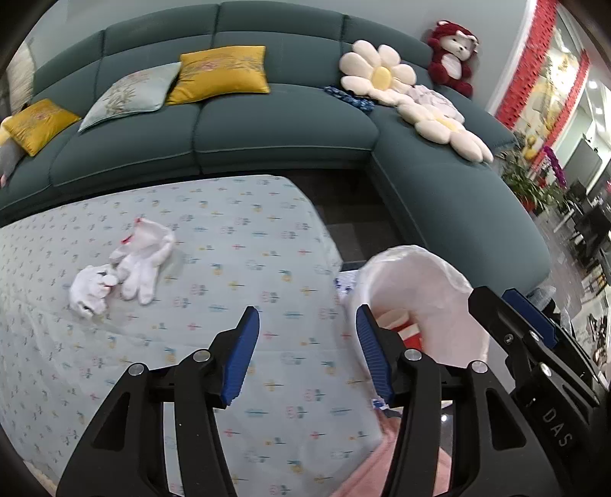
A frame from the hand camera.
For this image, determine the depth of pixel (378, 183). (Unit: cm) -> 85.5 centimetres
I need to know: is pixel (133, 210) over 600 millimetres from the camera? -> No
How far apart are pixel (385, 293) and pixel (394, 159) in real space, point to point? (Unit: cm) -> 53.2 centimetres
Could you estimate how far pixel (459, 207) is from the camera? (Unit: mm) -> 572 millimetres
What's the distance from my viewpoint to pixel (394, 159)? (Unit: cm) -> 74.7 centimetres
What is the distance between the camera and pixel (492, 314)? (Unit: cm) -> 9.0 centimetres
